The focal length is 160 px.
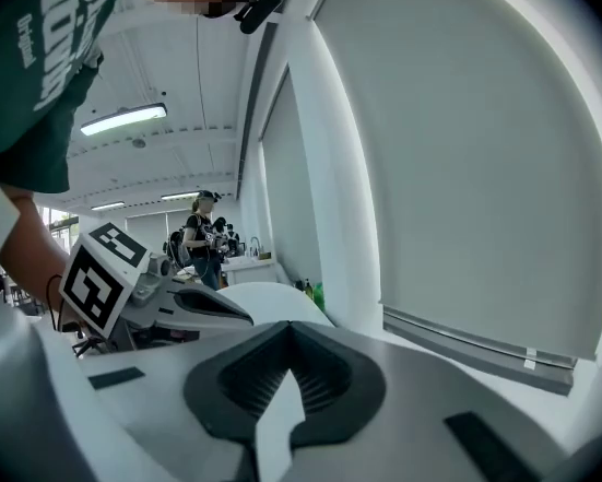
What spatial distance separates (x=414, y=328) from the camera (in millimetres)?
615

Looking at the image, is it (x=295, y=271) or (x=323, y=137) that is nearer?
(x=323, y=137)

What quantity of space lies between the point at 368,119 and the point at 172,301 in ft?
2.64

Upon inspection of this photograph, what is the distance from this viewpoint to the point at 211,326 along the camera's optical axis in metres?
0.14

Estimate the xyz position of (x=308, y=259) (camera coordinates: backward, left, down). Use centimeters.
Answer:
(-124.9, -5.8, 14.2)

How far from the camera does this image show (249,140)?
2.19m

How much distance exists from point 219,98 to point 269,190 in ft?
4.46

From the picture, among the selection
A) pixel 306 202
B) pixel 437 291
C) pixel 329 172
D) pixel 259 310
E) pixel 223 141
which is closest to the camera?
pixel 437 291

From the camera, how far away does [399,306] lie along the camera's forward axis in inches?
22.21

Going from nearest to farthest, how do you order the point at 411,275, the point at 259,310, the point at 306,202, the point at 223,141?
the point at 411,275 → the point at 259,310 → the point at 306,202 → the point at 223,141

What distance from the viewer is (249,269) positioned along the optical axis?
1.38m

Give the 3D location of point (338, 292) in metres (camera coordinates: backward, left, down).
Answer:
(-0.652, -0.151, 0.209)

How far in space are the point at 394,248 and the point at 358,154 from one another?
0.40 metres

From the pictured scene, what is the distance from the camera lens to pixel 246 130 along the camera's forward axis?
2.09 metres

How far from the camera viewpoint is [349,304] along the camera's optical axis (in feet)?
1.96

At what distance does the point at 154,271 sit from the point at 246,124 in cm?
252.7

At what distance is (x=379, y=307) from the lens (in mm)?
655

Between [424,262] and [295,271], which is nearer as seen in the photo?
[424,262]

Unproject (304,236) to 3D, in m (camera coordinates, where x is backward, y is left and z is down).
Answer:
(-1.277, -0.026, -0.033)

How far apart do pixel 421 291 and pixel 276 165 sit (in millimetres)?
1668

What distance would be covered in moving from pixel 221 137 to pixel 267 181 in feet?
3.58

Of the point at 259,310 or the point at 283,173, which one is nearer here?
the point at 259,310

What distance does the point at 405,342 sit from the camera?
0.60 m
